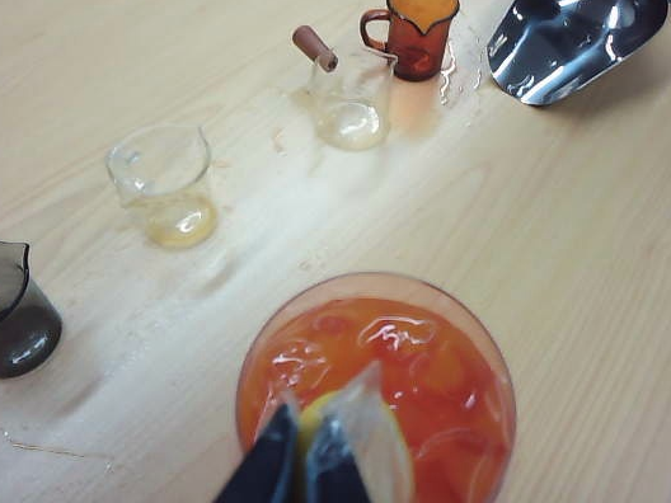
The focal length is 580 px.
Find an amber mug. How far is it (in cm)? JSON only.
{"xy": [422, 8], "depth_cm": 47.7}
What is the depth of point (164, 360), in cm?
33.8
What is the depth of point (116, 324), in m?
0.351
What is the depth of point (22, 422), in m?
0.314
